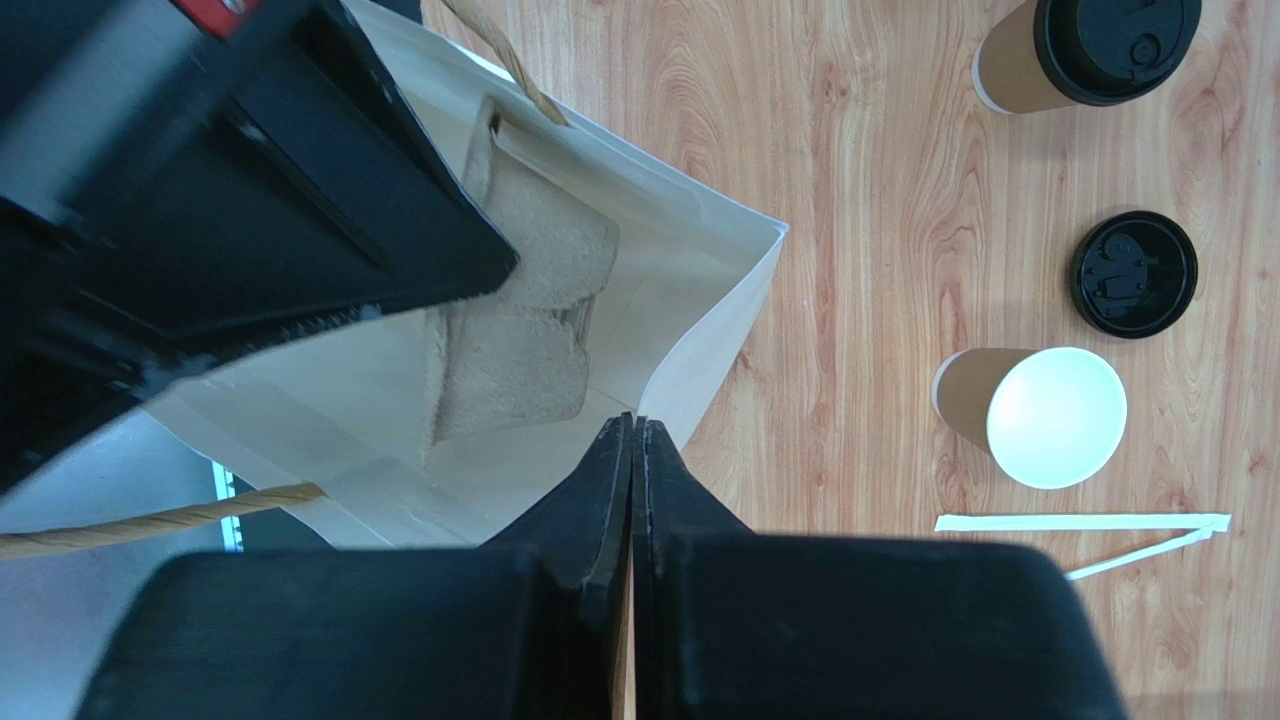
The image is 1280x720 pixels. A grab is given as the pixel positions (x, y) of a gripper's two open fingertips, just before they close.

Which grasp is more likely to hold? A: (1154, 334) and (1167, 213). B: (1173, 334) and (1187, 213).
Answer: A

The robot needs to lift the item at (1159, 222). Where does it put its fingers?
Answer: [[1036, 306], [1092, 261]]

